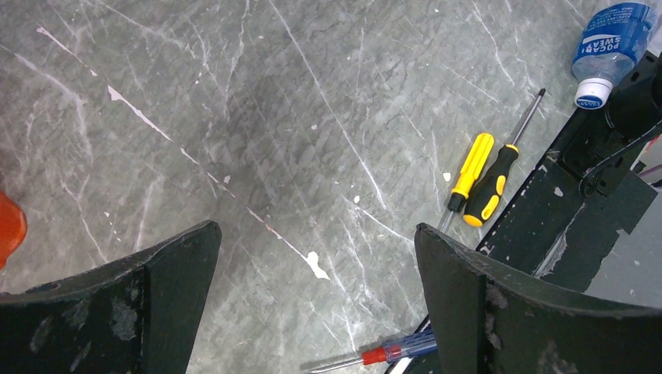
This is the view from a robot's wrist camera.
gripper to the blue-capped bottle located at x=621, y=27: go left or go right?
right
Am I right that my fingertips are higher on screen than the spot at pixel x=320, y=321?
yes
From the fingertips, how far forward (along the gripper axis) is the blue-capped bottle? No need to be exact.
0.29 metres
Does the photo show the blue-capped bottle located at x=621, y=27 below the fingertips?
no
